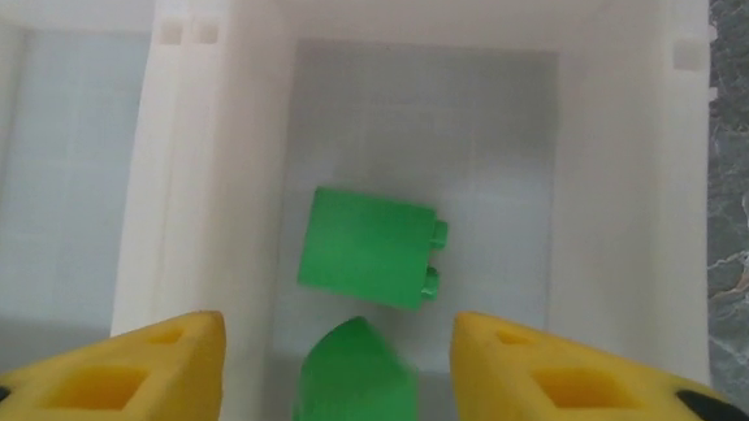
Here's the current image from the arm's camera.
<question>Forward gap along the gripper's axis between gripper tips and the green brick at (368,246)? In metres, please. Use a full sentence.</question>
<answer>In the gripper's forward direction, the gap from the tips to the green brick at (368,246) measures 0.060 metres.</answer>
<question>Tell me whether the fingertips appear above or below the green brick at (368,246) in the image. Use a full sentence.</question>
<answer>In the image, the fingertips are below the green brick at (368,246).</answer>
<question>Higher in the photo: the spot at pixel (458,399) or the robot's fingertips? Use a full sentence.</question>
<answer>The robot's fingertips are higher in the photo.</answer>
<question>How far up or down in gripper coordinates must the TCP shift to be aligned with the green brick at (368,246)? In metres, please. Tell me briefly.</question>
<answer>Go 0.025 metres down.</answer>
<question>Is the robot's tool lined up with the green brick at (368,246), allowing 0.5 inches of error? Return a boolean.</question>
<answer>False</answer>
